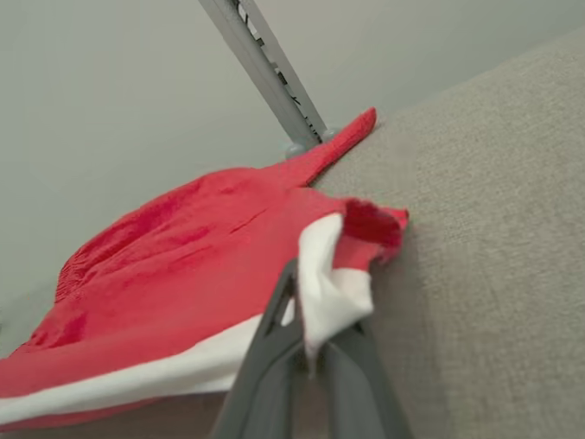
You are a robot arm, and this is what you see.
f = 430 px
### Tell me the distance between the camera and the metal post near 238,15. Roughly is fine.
About 64 cm

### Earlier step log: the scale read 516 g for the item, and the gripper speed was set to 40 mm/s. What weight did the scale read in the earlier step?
The scale read 516 g.

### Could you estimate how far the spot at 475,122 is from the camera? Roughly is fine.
About 27 cm

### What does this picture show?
A dark gripper is at a piece of red and white fabric lying on a grey textured surface, with a slotted metal post standing behind it against a plain pale background.

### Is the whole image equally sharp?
No, the gripper and the fabric near it look blurry, while some parts farther back are clearer.

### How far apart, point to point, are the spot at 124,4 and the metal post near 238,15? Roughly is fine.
About 16 cm

